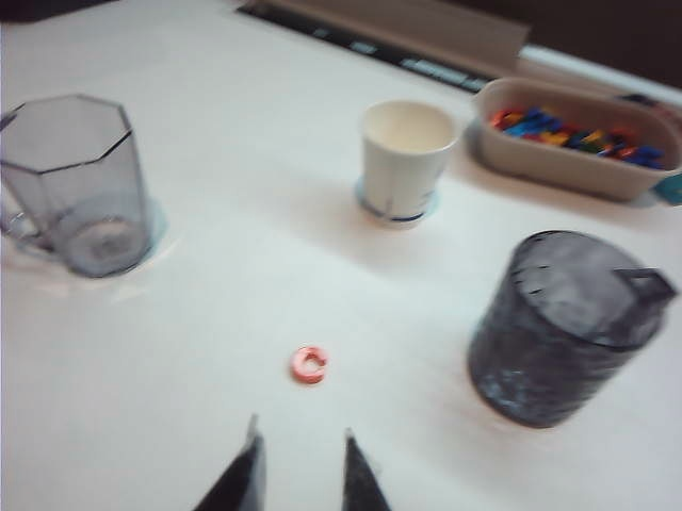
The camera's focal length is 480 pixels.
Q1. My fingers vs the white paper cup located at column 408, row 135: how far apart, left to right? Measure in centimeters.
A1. 5.2 cm right

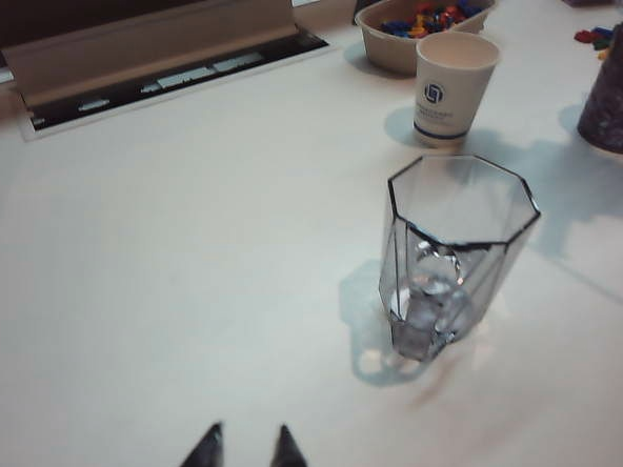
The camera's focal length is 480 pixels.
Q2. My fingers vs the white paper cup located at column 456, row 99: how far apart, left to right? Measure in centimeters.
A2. 14.6 cm right

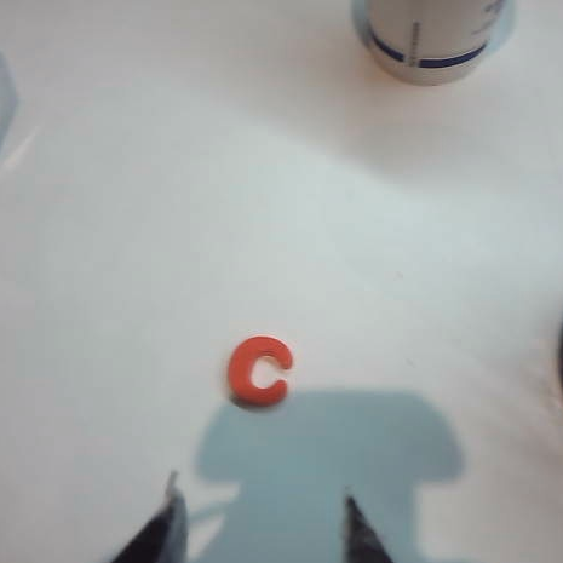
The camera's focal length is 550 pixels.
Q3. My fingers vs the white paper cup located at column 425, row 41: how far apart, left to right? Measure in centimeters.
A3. 4.9 cm right

